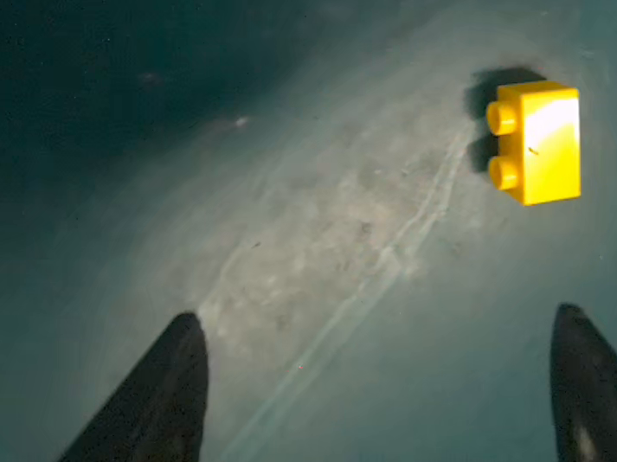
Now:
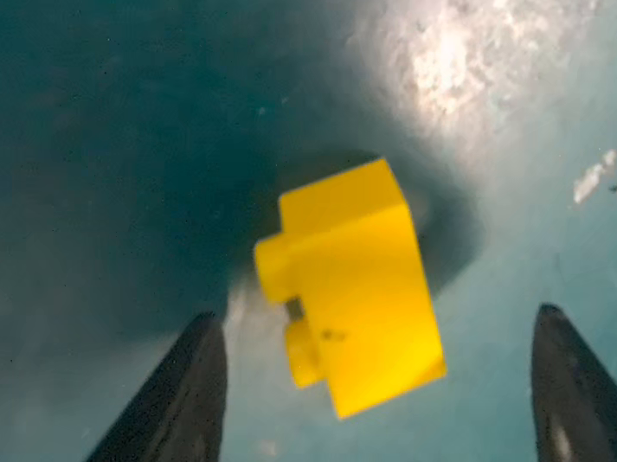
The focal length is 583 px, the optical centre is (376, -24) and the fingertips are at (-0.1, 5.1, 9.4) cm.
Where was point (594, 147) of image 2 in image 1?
out of view
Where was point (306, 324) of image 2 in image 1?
[519, 144]
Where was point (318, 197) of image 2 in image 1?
[523, 86]
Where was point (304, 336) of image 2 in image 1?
[514, 152]
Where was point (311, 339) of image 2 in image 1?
[520, 152]
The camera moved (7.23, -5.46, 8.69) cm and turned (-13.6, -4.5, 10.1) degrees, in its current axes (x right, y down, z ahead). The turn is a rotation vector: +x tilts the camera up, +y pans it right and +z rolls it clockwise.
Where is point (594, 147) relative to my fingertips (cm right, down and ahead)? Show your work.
In image 1: out of view, so can't triangulate
Depth ≈ 11.2 cm
Right of the camera ≈ 4.2 cm
Down from the camera ≈ 3.1 cm
From the fingertips = (right, down, depth) - fingertips = (4.2, 3.1, 11.2) - (-0.1, 5.1, 9.4) = (4.3, -2.0, 1.8) cm
Would the fingertips close on that exact spot? no
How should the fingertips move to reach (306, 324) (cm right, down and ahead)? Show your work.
In image 1: (519, 144)
Lens distortion: small
With the camera's turn undone = (519, 144) rotated by (13.6, 4.5, -10.1) degrees = (578, -27)
Parallax in y = -27 - 324 = -351 px
Pixels from centre = -27 - (-24) = -3 px
Depth = (focal length · move down - pixels from centre · move ahead) / parallax = (583 · (-5.46) - (-3) · 8.69) / (-351) = (-3183.18 - (-26.07)) / (-351) = -3157.11 / (-351) = 9.0 cm
Right of the camera ≈ -1.1 cm
Down from the camera ≈ 5.0 cm
From the fingertips = (right, down, depth) - fingertips = (-1.1, 5.0, 9.0) - (-0.1, 5.1, 9.4) = (-1.0, -0.1, -0.4) cm
Would the fingertips close on that exact spot? yes
